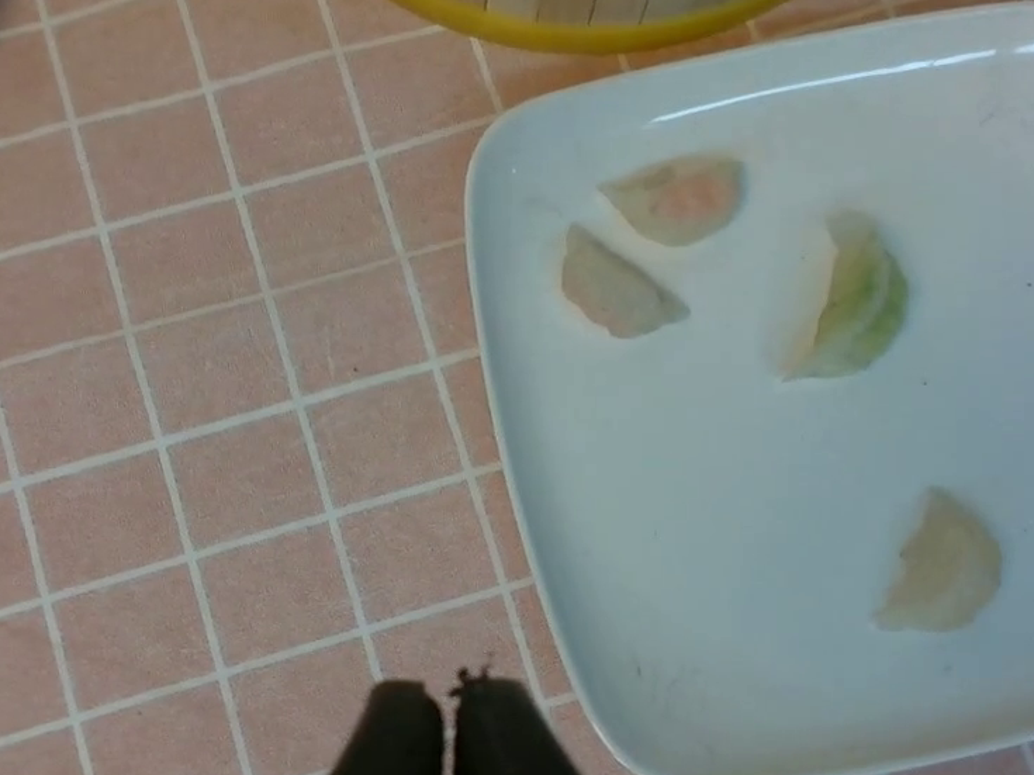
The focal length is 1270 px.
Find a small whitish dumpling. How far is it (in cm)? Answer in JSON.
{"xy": [614, 291], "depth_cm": 42.2}
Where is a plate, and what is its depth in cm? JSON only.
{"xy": [719, 485], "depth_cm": 41.4}
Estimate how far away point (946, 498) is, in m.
0.414
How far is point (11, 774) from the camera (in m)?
0.396
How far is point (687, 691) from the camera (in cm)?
40.1
